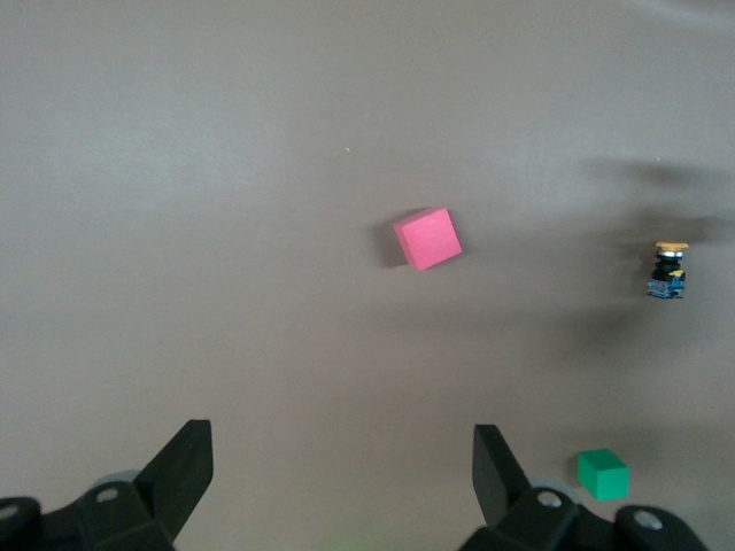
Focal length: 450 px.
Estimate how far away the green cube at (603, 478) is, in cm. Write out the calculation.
Real size ≈ 7.2 cm
Opposite edges: (603, 449), (603, 498)
Apparent size = 498 - 449 = 49 px
Depth = focal length × real size / apparent size = 450 × 7.2 / 49 = 66.1 cm
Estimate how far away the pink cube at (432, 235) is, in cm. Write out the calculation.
Real size ≈ 6.5 cm
Opposite edges: (403, 247), (453, 227)
Apparent size = √((453 - 403)² + (247 - 227)²) = 54 px
Depth = focal length × real size / apparent size = 450 × 6.5 / 54 = 54.2 cm
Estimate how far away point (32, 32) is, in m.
0.505
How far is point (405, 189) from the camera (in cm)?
58.6
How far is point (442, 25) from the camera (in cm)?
55.4
